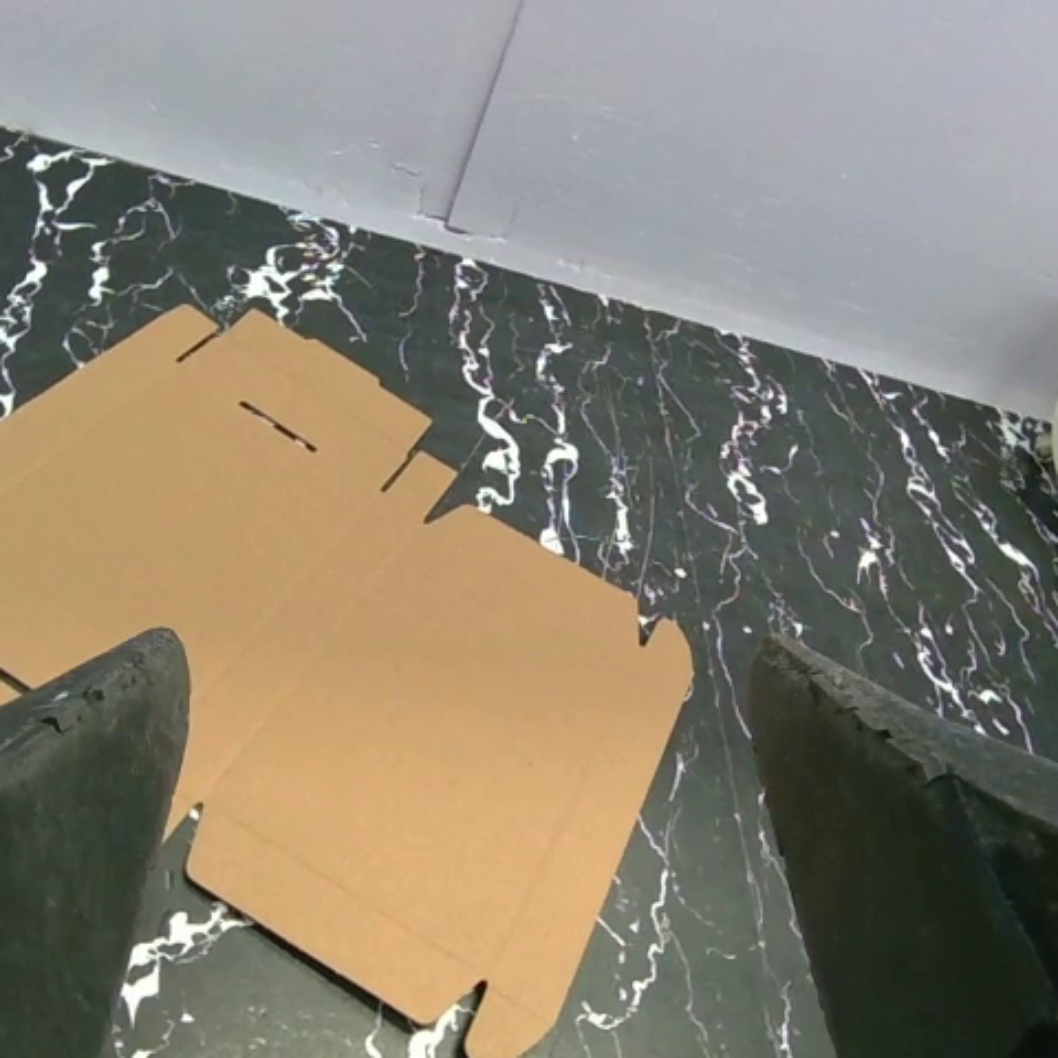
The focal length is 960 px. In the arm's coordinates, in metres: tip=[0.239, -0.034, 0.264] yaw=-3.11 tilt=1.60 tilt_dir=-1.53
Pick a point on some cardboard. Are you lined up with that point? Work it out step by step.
Cardboard: at (437, 695)
Where the gripper would land if lowered vertically: (235, 1043)
Offset right in the image ≈ 0.068 m
Offset up in the image ≈ 0.153 m
Image right, in the arm's axes = (cos(yaw), sin(yaw)) = (cos(-3.11), sin(-3.11)) = (-1.000, -0.032)
Image up, in the arm's axes = (-sin(yaw), cos(yaw)) = (0.032, -1.000)
Move = offset right × image right + offset up × image up = 0.068 × (-1.000, -0.032) + 0.153 × (0.032, -1.000) = (-0.063, -0.155) m
New position = tip + move = (0.239, -0.034) + (-0.063, -0.155) = (0.176, -0.189) m
Length of the move = √((-0.063)² + (-0.155)²) = 0.167 m
Lined up (within 0.02 m)? 0.167 ≥ 0.02, so no
